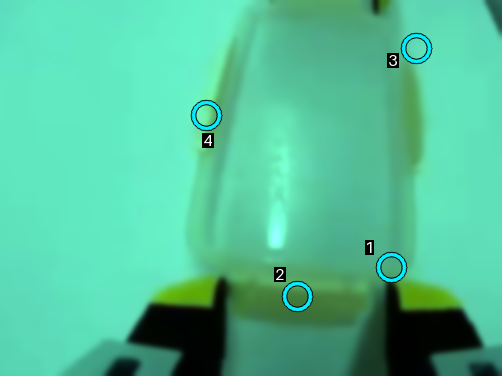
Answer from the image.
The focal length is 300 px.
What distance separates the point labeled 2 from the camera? 13.2 cm.
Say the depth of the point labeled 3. 16.5 cm.
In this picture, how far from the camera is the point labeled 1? 13.2 cm.
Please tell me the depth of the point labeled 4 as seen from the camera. 16.3 cm.
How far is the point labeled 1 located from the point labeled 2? 4.8 cm.
